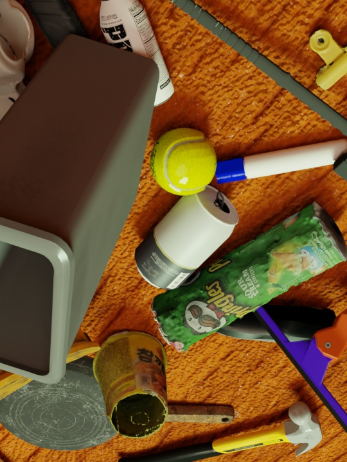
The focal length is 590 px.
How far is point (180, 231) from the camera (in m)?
0.597
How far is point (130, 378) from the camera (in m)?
0.681
